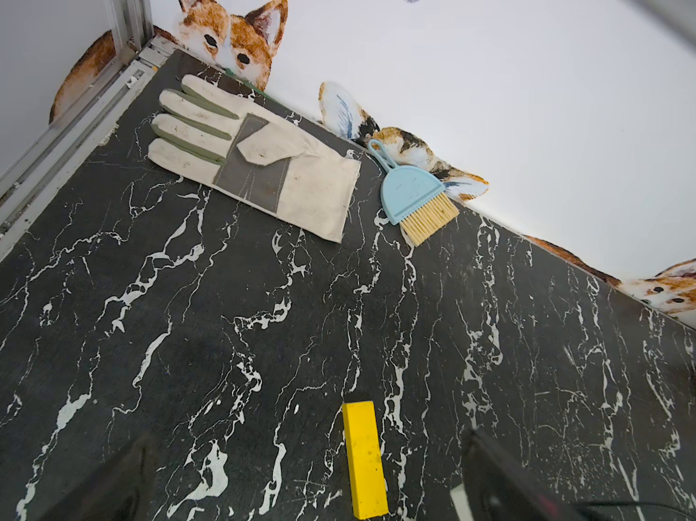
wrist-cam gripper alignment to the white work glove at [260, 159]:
Left by 6 cm / up by 3 cm.
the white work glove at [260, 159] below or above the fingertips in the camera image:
Above.
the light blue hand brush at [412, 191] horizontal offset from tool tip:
Right by 15 cm.
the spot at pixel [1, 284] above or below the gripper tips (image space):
Above.
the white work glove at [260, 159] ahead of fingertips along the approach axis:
34 cm.
